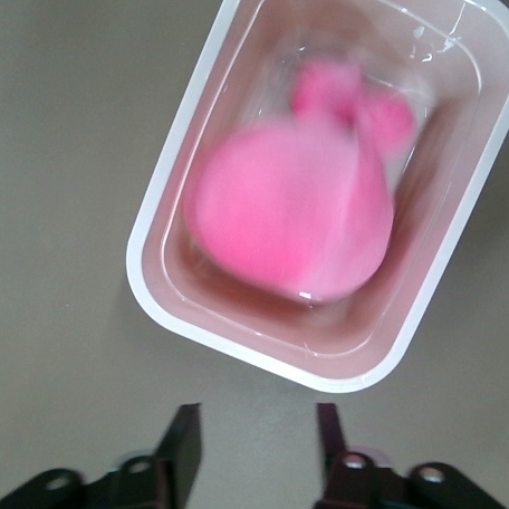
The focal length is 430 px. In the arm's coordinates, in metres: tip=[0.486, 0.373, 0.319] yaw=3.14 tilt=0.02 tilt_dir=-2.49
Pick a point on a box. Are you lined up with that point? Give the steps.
Box: at (453, 54)
Going straight down, the gripper lands at: (269, 293)
Error right in the picture ≈ 0.167 m
Error up in the picture ≈ 0.222 m
Picture right, in the arm's axes = (cos(yaw), sin(yaw)) = (cos(3.14), sin(3.14)) = (-1.000, 0.002)
Picture up, in the arm's axes = (-sin(yaw), cos(yaw)) = (-0.002, -1.000)
Move = error right × picture right + error up × picture up = 0.167 × (-1.000, 0.002) + 0.222 × (-0.002, -1.000) = (-0.167, -0.222) m
Target = tip + move = (0.486, 0.373) + (-0.167, -0.222) = (0.319, 0.151) m
Distance to move = √((-0.167)² + (-0.222)²) = 0.278 m
Lined up (within 0.02 m)? 0.278 ≥ 0.02, so no
